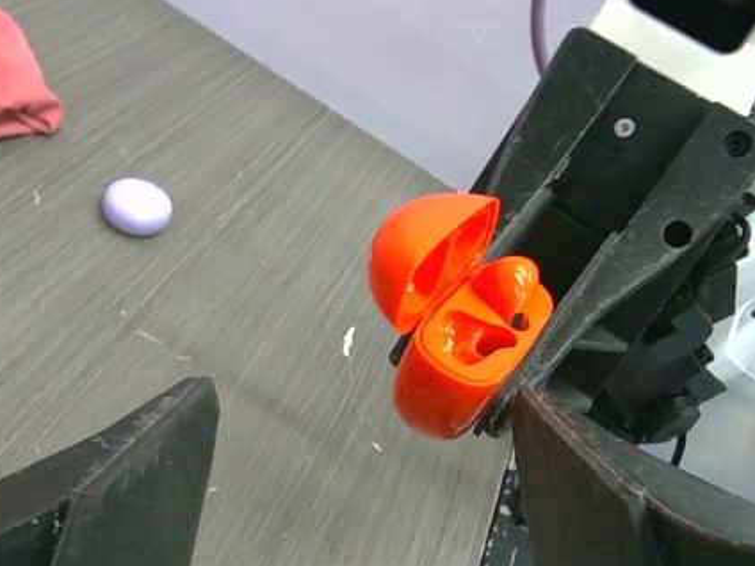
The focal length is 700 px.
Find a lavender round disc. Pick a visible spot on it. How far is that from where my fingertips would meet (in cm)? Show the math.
Where the fingertips would meet: at (362, 395), depth: about 14.9 cm
Lavender round disc: at (136, 207), depth: about 50.1 cm
Ahead = object depth - fingertip depth = 50.1 - 14.9 = 35.2 cm
Right of the fingertips: about -16.8 cm
Down from the fingertips: about -9.5 cm
Straight-line distance = sqrt(ahead^2 + right^2 + down^2) = sqrt(35.2^2 + (-16.8)^2 + (-9.5)^2) = 40.1 cm
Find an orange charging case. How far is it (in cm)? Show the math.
Position in the image: (476, 314)
Edges: (440, 195), (485, 407)
Apparent size = sqrt((485 - 440)^2 + (407 - 195)^2) = 217 px
Actual size: about 4.4 cm
Distance = focal length * actual size / apparent size = 700 * 4.4 / 217 = 14.2 cm
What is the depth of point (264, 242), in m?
0.566
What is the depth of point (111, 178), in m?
0.535
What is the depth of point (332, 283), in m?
0.570
